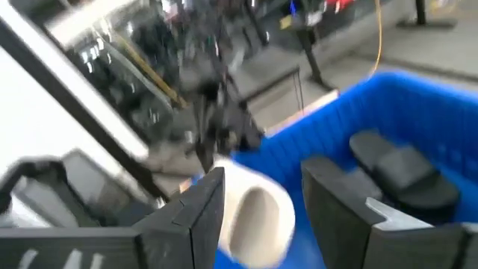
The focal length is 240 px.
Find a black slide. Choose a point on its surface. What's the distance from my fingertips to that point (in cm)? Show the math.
Where the fingertips would meet: at (267, 176), depth ≈ 10.9 cm
Black slide: at (423, 195), depth ≈ 45.4 cm
Ahead = object depth − fingertip depth = 45.4 − 10.9 = 34.5 cm
Right of the fingertips ≈ 33.0 cm
Down from the fingertips ≈ 9.5 cm
Straight-line distance = √(ahead² + right² + down²) = √(34.5² + 33.0² + 9.5²) = 48.7 cm
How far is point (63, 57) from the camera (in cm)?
326.5
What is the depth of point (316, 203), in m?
0.090
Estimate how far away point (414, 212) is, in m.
0.465
